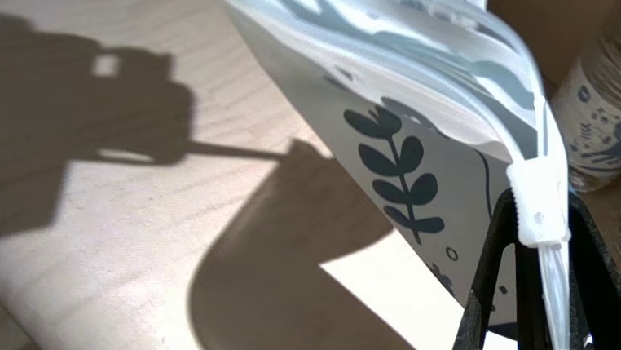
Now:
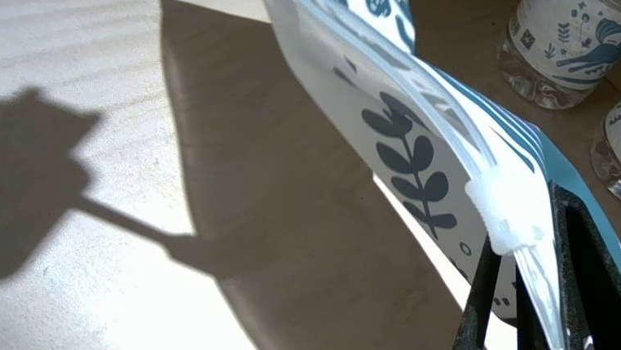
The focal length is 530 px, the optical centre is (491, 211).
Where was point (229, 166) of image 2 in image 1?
[297, 253]
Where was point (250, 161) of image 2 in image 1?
[314, 249]
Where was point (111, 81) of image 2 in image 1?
[212, 185]
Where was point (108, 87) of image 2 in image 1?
[210, 190]
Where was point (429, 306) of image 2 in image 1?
out of view
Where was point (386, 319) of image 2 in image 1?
out of view
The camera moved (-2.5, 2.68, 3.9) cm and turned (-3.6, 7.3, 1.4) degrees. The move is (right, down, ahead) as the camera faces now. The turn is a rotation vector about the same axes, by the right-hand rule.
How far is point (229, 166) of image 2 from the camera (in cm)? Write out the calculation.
Match in image 1: (297, 253)
Lens distortion: small
With the camera's turn undone = (297, 253) rotated by (3.6, -7.3, -1.4) degrees = (218, 227)
Shift in y = 227 - 166 = 61 px
Pixels from centre = 227 - 211 = 16 px
Depth = (focal length * move down - pixels from centre * move ahead) / shift = (530 * 2.68 - 16 * 3.9) / 61 = (1420.4 - 62.4) / 61 = 1358 / 61 = 22.3 cm
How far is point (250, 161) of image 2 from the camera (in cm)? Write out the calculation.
Match in image 1: (314, 249)
Lens distortion: small
With the camera's turn undone = (314, 249) rotated by (3.6, -7.3, -1.4) degrees = (236, 222)
Shift in y = 222 - 161 = 61 px
Pixels from centre = 222 - 211 = 11 px
Depth = (focal length * move down - pixels from centre * move ahead) / shift = (530 * 2.68 - 11 * 3.9) / 61 = (1420.4 - 42.9) / 61 = 1377.5 / 61 = 22.6 cm
